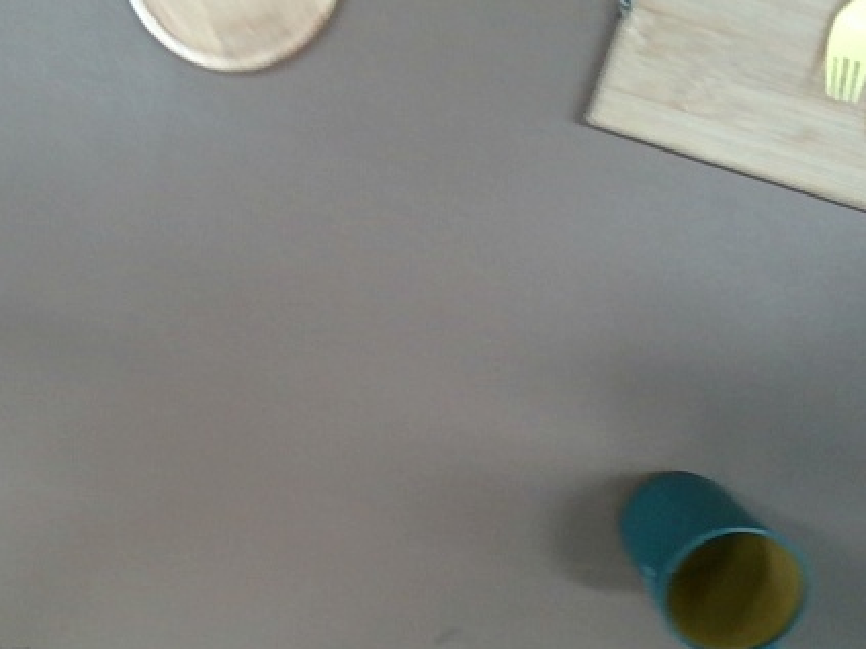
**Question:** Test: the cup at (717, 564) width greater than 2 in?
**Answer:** yes

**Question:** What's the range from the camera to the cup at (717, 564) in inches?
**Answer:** 20.3 in

